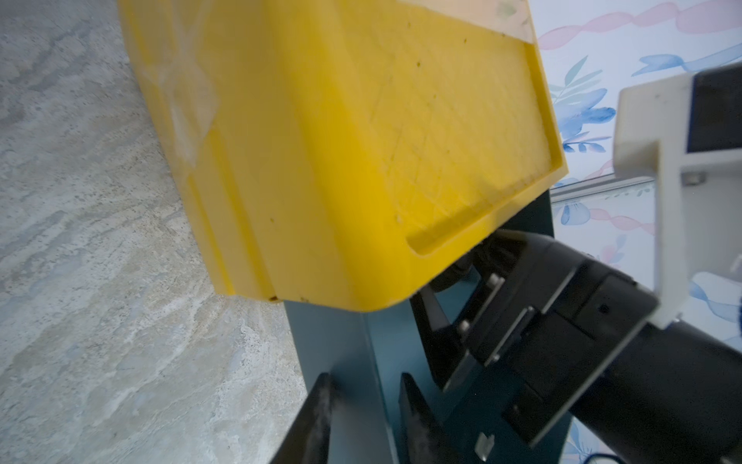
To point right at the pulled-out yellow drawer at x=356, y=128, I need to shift 0 cm to the left and 8 cm up.
